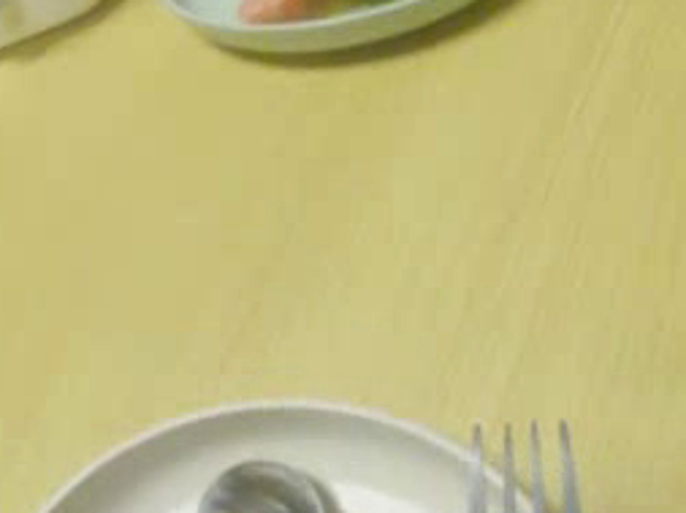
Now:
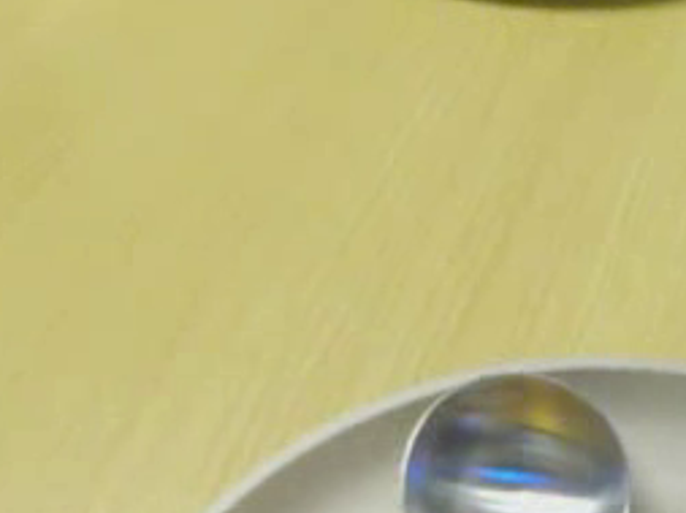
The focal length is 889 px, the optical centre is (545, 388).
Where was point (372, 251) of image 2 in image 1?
[174, 319]
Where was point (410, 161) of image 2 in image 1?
[207, 237]
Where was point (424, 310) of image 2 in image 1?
[203, 367]
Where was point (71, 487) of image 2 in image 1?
out of view
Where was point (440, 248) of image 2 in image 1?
[219, 314]
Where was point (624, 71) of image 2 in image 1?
[384, 128]
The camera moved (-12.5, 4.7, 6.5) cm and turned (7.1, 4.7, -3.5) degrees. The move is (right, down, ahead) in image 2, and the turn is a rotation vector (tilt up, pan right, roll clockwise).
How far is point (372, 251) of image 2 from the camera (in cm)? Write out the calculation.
Match in image 1: (174, 319)
Lens distortion: too large to triangulate
Depth ≈ 26.0 cm
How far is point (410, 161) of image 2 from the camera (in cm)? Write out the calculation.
Match in image 1: (207, 237)
Lens distortion: too large to triangulate
Depth ≈ 28.3 cm
